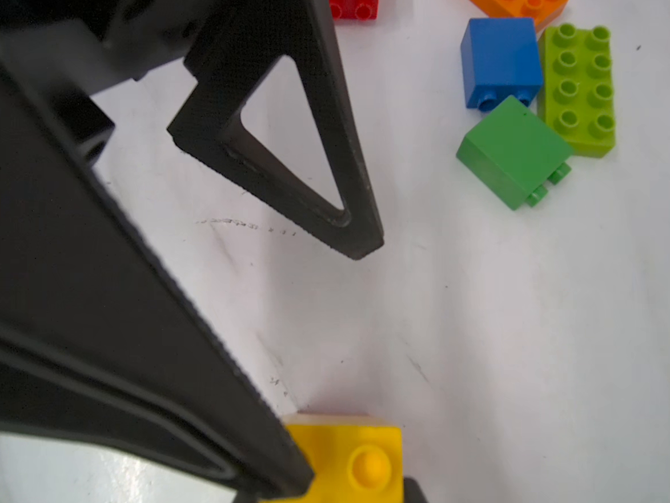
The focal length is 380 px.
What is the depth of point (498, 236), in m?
0.18
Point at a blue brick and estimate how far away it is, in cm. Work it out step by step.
Position in the image: (501, 60)
Edge pixels: (497, 18), (505, 98)
Size in pixels = √((505 − 497)² + (98 − 18)²) = 80 px
True size ≈ 3.9 cm
Distance from the camera = focal length × true size / size in pixels = 380 × 3.9 / 80 = 18.5 cm
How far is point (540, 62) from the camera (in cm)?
19.5
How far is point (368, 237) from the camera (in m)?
0.13
